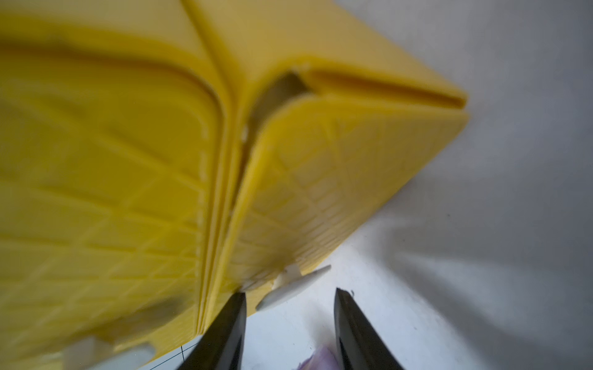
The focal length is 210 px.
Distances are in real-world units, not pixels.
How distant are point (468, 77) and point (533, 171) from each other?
31 mm

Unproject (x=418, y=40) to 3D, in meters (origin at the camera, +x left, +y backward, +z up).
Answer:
(-0.047, -0.075, 0.049)

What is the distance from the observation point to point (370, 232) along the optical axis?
10.5cm

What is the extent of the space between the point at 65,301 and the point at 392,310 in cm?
11.8

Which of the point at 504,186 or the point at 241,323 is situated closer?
the point at 504,186

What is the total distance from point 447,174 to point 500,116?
0.84 inches

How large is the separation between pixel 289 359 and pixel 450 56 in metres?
0.247

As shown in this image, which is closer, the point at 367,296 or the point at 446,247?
the point at 446,247

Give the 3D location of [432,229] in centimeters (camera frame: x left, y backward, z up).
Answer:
(-5.6, -8.1, -1.6)

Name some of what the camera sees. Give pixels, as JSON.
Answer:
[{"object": "lilac roll", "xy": [320, 360]}, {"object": "white handle", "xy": [295, 285]}]

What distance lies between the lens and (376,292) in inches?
4.22

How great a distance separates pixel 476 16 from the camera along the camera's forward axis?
0.200ft

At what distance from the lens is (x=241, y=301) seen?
0.283 feet

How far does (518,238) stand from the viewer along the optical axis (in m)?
0.061

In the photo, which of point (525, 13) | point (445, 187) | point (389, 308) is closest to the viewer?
point (525, 13)

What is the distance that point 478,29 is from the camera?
6.1cm

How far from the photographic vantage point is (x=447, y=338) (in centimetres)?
8.1

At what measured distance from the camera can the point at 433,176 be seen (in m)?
0.078
